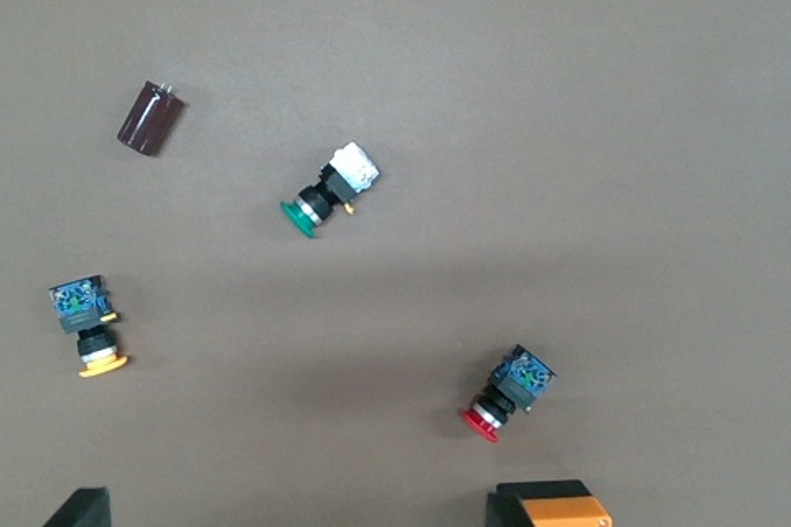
Do you know how wide the maroon cylinder seen at column 155, row 111 is (inches)? Leave out the unit.
1.3
The length of the maroon cylinder seen at column 155, row 111 is what (inches)? Leave out the unit.
2.2
